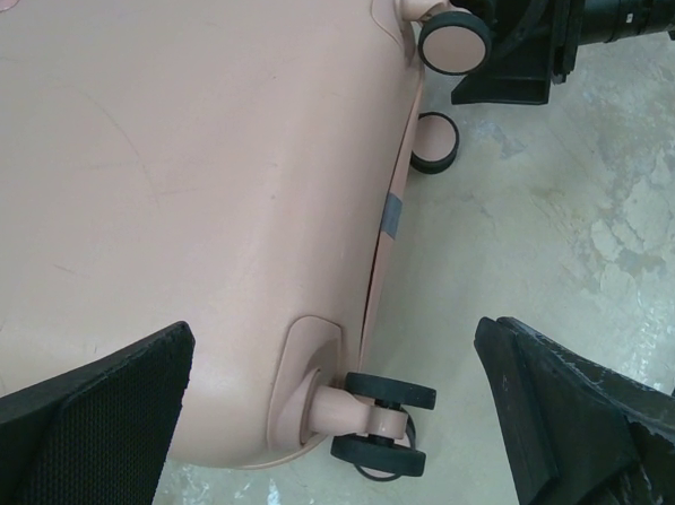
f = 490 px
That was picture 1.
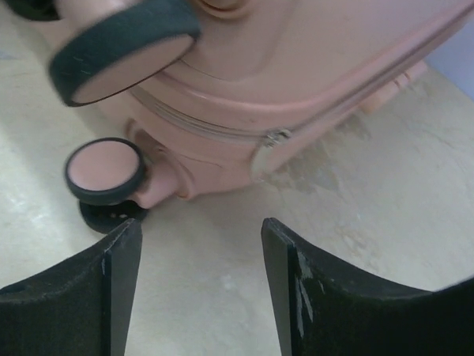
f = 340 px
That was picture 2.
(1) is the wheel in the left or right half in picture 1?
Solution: right
